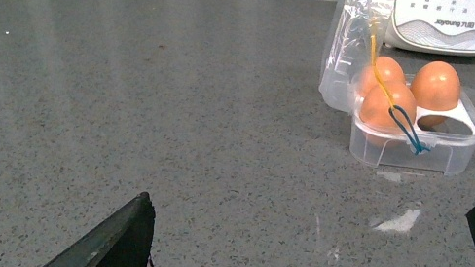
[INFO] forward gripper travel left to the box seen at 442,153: 17.1 cm
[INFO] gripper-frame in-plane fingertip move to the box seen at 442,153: Right: 11.9 cm and down: 9.9 cm
